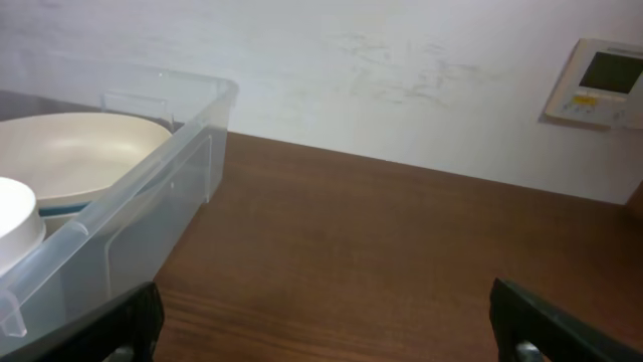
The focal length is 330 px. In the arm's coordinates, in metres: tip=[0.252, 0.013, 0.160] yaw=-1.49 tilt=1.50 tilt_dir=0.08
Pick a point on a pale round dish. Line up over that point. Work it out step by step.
Pale round dish: pixel (21, 221)
Where the gripper would land: below the image
Gap right in the image ≈ -0.143 m
Gap up in the image ≈ 0.063 m
Image right, in the arm's axes = (cos(yaw), sin(yaw)) = (cos(-1.49), sin(-1.49)) = (0.081, -0.997)
Image up, in the arm's axes = (-sin(yaw), cos(yaw)) = (0.997, 0.081)
Move = gap right × image right + gap up × image up = -0.143 × (0.081, -0.997) + 0.063 × (0.997, 0.081) = (0.051, 0.148) m
Target = tip + move = (0.252, 0.013) + (0.051, 0.148) = (0.303, 0.161) m
Length of the move = √(0.051² + 0.148²) = 0.157 m
Already lined up (within 0.02 m)? 0.157 ≥ 0.02, so no
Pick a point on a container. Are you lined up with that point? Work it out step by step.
Container: pixel (103, 254)
Where the gripper would land: below the image
Gap right in the image ≈ -0.123 m
Gap up in the image ≈ 0.087 m
Image right, in the arm's axes = (cos(yaw), sin(yaw)) = (cos(-1.49), sin(-1.49)) = (0.081, -0.997)
Image up, in the arm's axes = (-sin(yaw), cos(yaw)) = (0.997, 0.081)
Move = gap right × image right + gap up × image up = -0.123 × (0.081, -0.997) + 0.087 × (0.997, 0.081) = (0.077, 0.130) m
Target = tip + move = (0.252, 0.013) + (0.077, 0.130) = (0.329, 0.143) m
Length of the move = √(0.077² + 0.130²) = 0.151 m
Lined up (within 0.02 m)? 0.151 ≥ 0.02, so no
